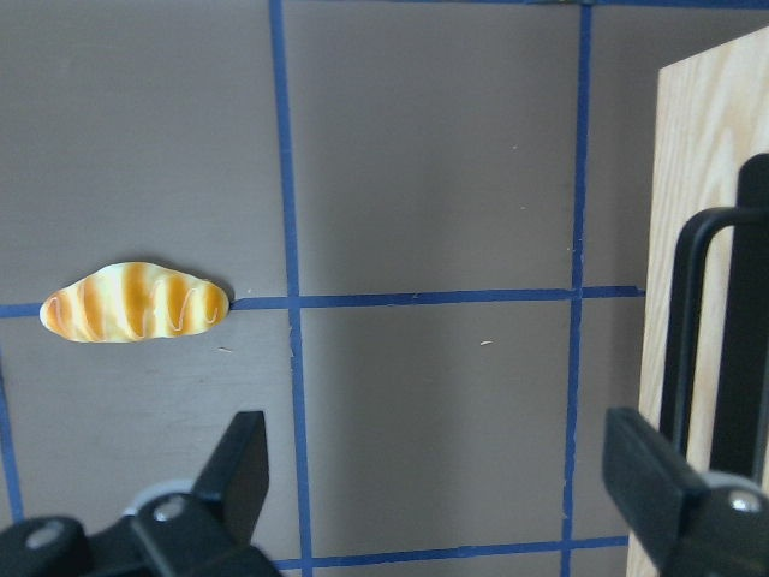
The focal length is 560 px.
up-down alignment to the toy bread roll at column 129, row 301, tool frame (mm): 24 down
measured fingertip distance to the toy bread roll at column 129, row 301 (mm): 325
